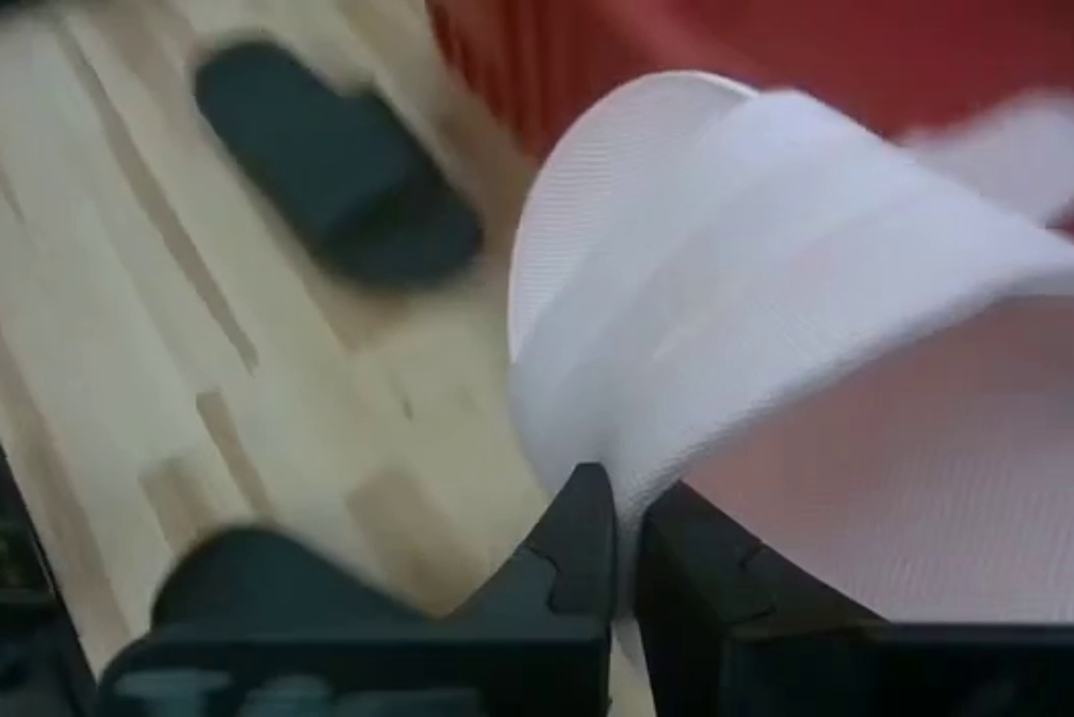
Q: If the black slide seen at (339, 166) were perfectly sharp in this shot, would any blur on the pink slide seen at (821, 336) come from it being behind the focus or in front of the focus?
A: in front of the focus
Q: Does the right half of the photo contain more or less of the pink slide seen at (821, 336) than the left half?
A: more
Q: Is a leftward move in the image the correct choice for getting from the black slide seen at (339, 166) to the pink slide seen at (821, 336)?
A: no
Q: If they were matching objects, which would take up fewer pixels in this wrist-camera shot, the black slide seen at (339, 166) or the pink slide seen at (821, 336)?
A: the black slide
